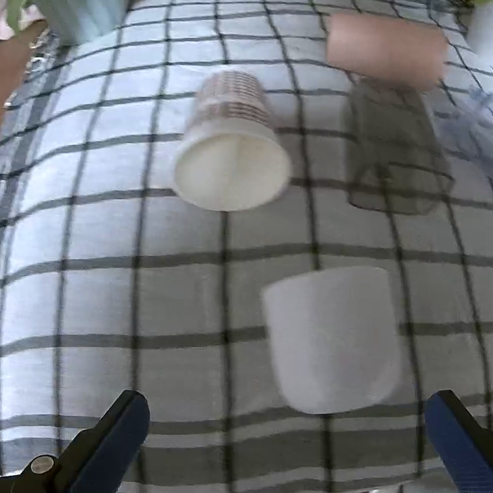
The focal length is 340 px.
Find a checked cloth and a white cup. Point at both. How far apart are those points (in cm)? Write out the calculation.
Checked cloth: pixel (97, 264), depth ~ 20.8 cm
White cup: pixel (333, 339), depth ~ 15.4 cm
Gap in the image plane ~ 15.6 cm
Depth gap = 20.8 - 15.4 = 5.4 cm
Straight-line distance = sqrt(gap in the image plane**2 + depth gap**2) = sqrt(15.6**2 + 5.4**2) = 16.5 cm
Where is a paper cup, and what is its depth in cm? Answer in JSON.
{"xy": [233, 144], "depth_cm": 17.6}
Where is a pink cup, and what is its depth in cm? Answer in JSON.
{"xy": [386, 50], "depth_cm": 23.6}
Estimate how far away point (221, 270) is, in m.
0.21
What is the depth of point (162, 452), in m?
0.18
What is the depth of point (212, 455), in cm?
18.4
